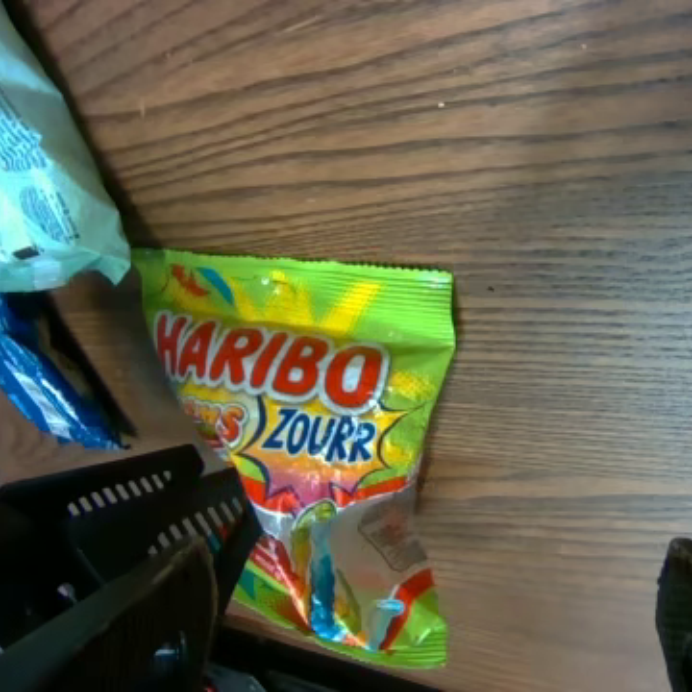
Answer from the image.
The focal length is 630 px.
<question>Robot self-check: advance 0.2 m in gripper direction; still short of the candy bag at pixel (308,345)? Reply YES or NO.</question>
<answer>NO</answer>
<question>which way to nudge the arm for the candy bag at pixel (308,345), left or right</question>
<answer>Left</answer>
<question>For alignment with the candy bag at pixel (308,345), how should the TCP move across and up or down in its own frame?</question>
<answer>Left 0.045 m, then down 0.023 m</answer>
